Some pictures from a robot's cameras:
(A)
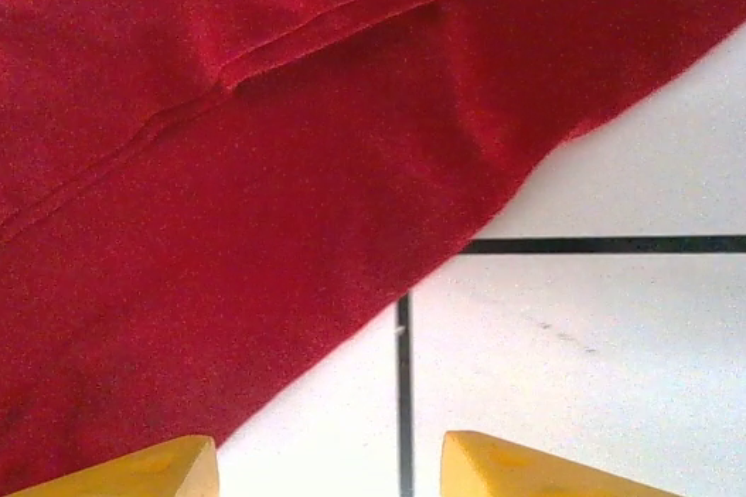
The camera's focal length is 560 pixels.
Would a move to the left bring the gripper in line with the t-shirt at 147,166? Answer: Yes.
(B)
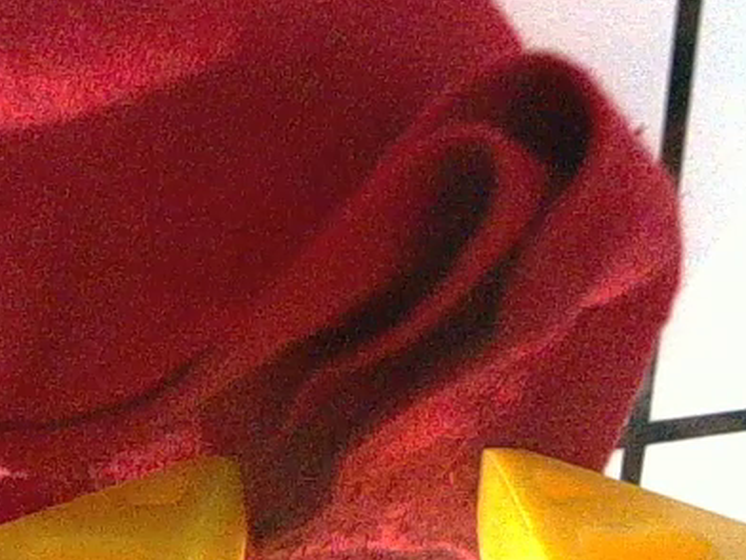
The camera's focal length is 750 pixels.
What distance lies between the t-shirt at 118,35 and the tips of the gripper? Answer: About 61 mm.
